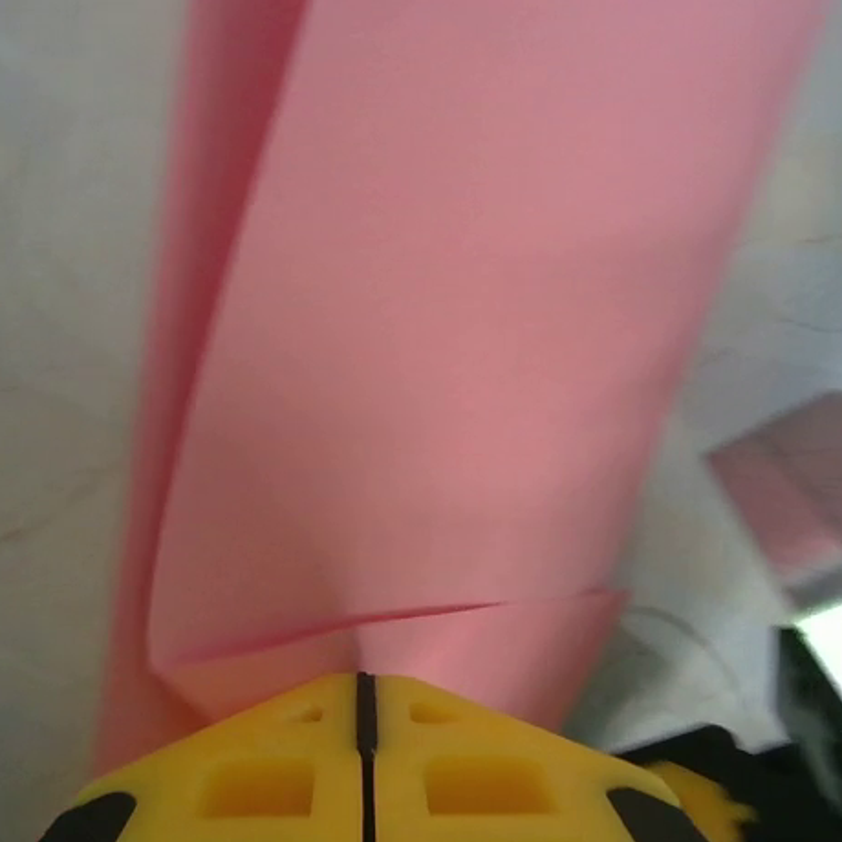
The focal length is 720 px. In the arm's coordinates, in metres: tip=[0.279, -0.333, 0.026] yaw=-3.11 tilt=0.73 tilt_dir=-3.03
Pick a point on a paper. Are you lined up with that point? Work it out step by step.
Paper: at (464, 330)
Where the gripper would land if lowered straight down: (332, 685)
Gap right in the picture ≈ 0.020 m
Gap up in the picture ≈ 0.046 m
Picture right, in the arm's axes = (cos(yaw), sin(yaw)) = (cos(-3.11), sin(-3.11)) = (-1.000, -0.032)
Picture up, in the arm's axes = (-sin(yaw), cos(yaw)) = (0.032, -1.000)
Move = gap right × picture right + gap up × picture up = 0.020 × (-1.000, -0.032) + 0.046 × (0.032, -1.000) = (-0.019, -0.047) m
Target = tip + move = (0.279, -0.333) + (-0.019, -0.047) = (0.260, -0.380) m
Distance to move = √((-0.019)² + (-0.047)²) = 0.051 m
Lined up (within 0.02 m)? 0.051 ≥ 0.02, so no
